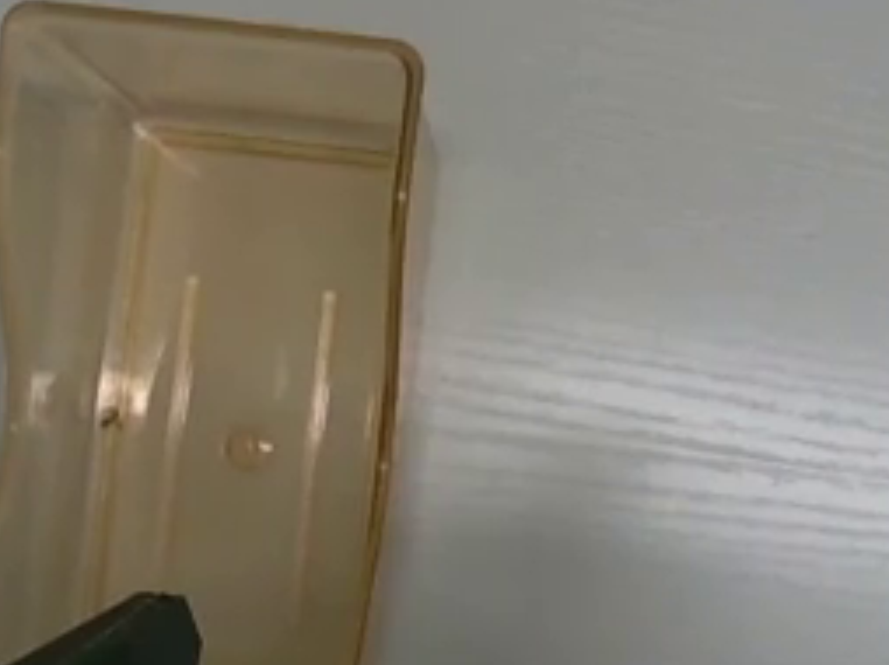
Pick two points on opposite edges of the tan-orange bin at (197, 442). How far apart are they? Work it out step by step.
Actual size ≈ 8.3 cm
Opposite edges: (3, 418), (391, 474)
Size in the image = √((391 - 3)² + (474 - 418)²) = 392 px
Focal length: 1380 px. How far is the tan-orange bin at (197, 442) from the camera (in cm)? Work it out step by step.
Depth = focal length × actual size / size in the image = 1380 × 8.3 / 392 = 29.2 cm
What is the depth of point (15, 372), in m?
0.276
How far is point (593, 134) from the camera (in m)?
0.322
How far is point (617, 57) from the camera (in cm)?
32.3
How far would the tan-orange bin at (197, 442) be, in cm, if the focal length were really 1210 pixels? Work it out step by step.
Depth = focal length × actual size / size in the image = 1210 × 8.3 / 392 = 25.6 cm
